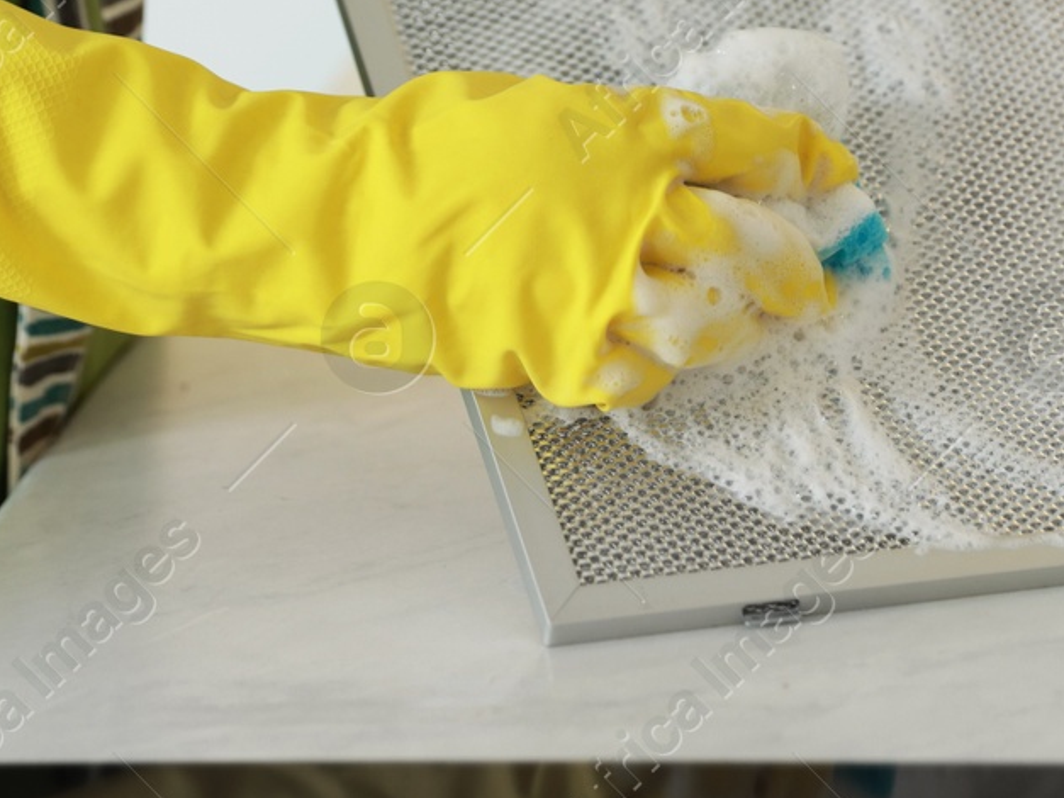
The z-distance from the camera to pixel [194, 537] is 88.3 cm.
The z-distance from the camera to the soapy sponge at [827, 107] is 89.0 cm.
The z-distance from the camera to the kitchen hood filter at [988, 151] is 89.4 cm.
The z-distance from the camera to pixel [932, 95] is 90.2 cm.
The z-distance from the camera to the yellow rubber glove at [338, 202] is 82.3 cm.
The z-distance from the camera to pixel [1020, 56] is 91.3 cm.
